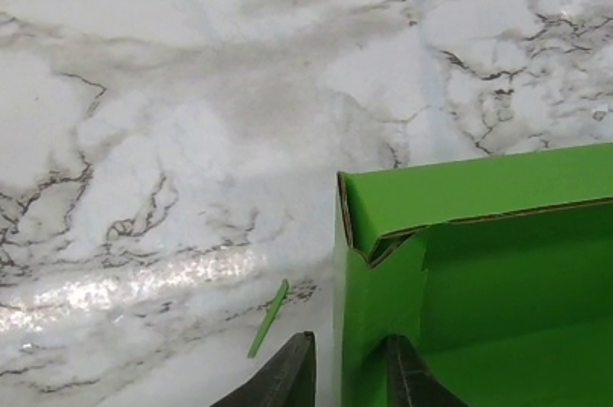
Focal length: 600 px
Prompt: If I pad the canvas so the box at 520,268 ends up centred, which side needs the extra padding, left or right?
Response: Right.

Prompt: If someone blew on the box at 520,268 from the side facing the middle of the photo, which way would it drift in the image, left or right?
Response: Right.

